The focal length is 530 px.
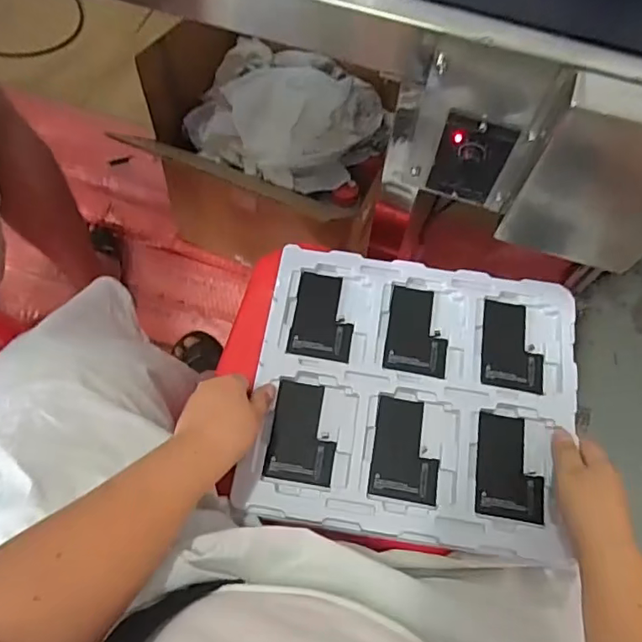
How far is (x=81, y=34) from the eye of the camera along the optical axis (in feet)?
4.41

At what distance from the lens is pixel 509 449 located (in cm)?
51.0

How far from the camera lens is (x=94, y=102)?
4.163 feet

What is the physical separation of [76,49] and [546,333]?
133.7cm

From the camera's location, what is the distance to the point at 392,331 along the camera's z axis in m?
0.56

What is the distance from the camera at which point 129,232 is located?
111.9cm

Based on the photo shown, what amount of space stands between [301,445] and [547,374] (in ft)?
0.86

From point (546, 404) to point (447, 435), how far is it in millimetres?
106

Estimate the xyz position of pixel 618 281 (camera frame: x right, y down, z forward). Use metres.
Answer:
(0.649, -0.087, 1.155)

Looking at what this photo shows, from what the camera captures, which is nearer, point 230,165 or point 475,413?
point 475,413

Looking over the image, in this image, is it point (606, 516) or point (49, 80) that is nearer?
point (606, 516)

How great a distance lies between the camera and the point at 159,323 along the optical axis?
1.06 metres

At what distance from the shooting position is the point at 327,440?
1.680 feet

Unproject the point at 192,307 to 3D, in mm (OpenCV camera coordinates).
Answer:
(-265, -27, 1090)

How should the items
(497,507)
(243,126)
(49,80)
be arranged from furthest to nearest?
(49,80) > (243,126) > (497,507)

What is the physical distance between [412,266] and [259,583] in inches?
13.58

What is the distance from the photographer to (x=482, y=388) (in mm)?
526

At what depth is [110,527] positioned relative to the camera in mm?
312

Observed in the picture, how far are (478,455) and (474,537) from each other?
7.4 cm

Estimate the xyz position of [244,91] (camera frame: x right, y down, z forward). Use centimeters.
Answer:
(-12.6, -37.6, 86.8)

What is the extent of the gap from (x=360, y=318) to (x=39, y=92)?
1.11 metres

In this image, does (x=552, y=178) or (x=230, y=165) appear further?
(x=230, y=165)

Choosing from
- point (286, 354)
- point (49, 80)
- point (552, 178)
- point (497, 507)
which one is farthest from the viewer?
point (49, 80)
